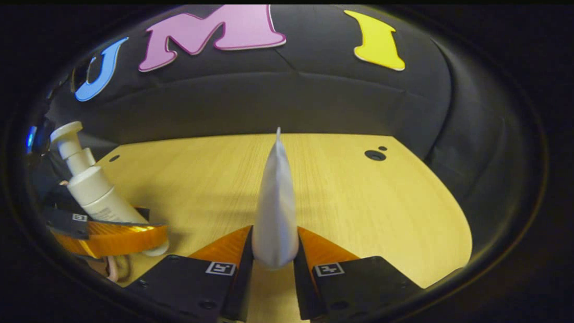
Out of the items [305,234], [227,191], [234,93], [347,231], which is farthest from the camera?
[234,93]

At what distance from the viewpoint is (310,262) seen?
7.7cm

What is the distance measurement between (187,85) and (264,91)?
0.213 meters

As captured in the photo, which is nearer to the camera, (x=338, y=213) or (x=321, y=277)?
(x=321, y=277)

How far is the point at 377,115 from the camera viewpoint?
1.346 ft

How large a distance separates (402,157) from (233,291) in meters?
0.479

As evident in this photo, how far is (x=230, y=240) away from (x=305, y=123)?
0.403 m

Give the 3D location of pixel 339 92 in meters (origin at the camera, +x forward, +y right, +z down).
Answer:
(0.361, 0.144, -0.212)

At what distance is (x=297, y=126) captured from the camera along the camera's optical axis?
0.450 metres

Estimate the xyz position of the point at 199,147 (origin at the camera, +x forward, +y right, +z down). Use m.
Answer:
(0.388, -0.241, -0.050)

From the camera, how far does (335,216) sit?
197 mm

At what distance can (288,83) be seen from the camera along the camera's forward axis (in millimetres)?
342

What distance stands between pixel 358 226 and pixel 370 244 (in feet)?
0.119

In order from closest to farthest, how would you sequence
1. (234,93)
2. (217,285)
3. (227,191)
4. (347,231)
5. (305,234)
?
1. (217,285)
2. (305,234)
3. (347,231)
4. (227,191)
5. (234,93)

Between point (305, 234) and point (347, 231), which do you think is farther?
point (347, 231)

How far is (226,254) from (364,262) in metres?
0.088

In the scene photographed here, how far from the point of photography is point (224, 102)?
0.366 meters

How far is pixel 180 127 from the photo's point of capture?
1.333ft

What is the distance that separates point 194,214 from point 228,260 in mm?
160

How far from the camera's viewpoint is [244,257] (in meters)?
0.078

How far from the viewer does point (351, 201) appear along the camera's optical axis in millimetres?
221

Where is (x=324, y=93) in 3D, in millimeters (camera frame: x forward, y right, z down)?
(366, 102, -203)

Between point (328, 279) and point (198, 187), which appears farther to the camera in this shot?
point (198, 187)
